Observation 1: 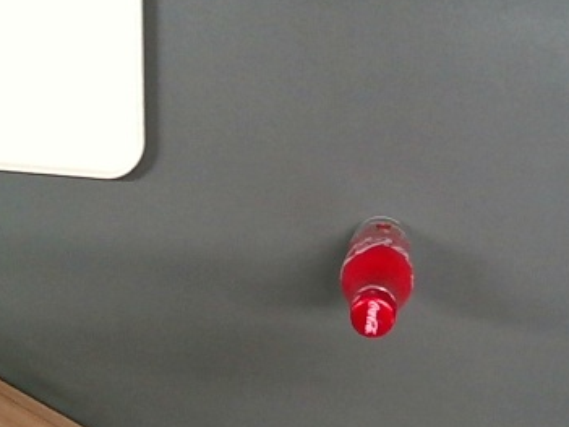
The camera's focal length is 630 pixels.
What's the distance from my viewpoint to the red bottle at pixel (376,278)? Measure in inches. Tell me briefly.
Looks like 15.7 inches.
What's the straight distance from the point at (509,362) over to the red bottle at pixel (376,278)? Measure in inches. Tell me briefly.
roughly 9.0 inches
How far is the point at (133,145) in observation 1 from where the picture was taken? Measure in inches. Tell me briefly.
Approximately 22.4 inches.
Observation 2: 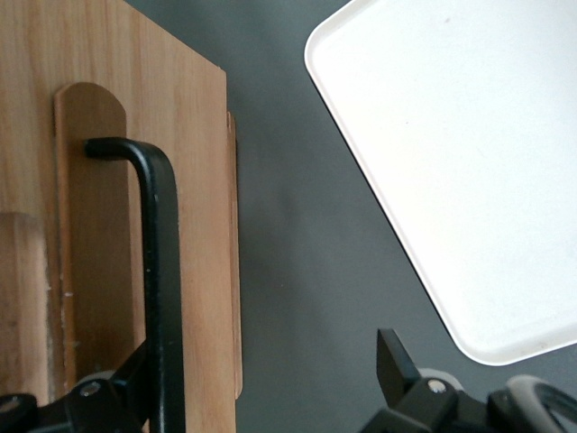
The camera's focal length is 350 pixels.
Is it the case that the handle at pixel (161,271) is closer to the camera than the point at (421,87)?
Yes.
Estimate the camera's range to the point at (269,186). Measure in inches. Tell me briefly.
Depth: 16.0 inches.
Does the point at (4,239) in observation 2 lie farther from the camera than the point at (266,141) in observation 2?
No.
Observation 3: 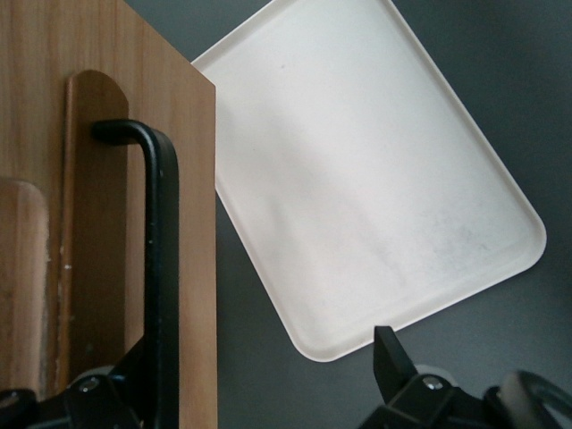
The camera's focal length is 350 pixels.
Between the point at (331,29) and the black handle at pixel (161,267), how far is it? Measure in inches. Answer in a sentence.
My estimate is 14.0 inches.
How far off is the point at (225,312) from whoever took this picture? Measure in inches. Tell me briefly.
16.0 inches from the camera.
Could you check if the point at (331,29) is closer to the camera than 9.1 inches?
No.
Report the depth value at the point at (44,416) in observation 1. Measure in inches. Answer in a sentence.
Its depth is about 24.5 inches.
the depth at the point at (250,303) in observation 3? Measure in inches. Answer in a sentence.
I'd estimate 15.7 inches.
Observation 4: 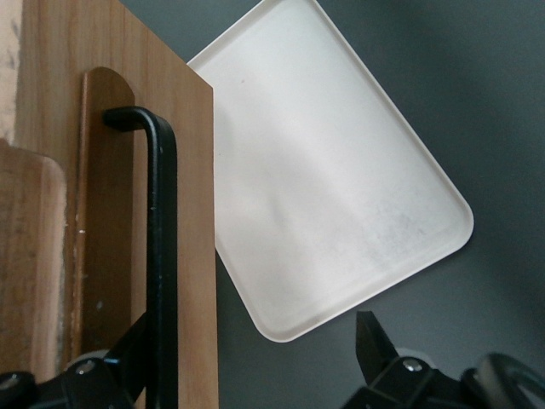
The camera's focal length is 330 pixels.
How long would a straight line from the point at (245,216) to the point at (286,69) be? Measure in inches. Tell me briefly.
7.5 inches
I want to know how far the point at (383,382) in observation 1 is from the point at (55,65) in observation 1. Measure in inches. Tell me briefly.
15.8 inches or so.
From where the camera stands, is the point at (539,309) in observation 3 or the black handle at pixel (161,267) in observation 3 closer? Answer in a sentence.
The black handle at pixel (161,267) in observation 3 is the nearer one.
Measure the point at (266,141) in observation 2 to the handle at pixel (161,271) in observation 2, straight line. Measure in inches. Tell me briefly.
Best guess: 12.1 inches.
